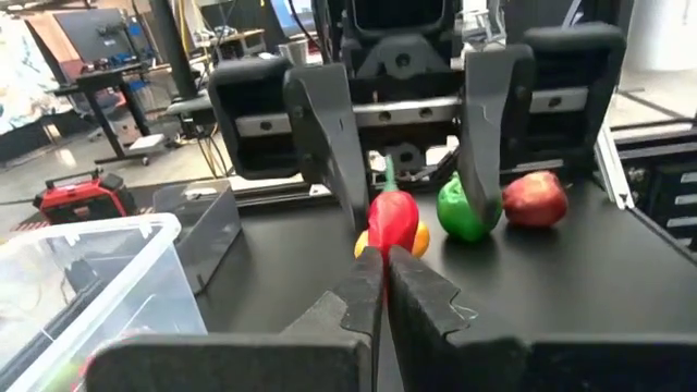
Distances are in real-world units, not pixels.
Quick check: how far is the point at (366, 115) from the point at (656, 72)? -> roughly 465.0 centimeters
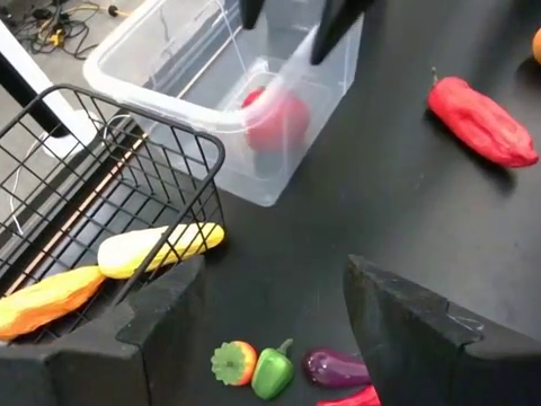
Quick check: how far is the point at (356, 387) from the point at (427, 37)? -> roughly 41.9 centimeters
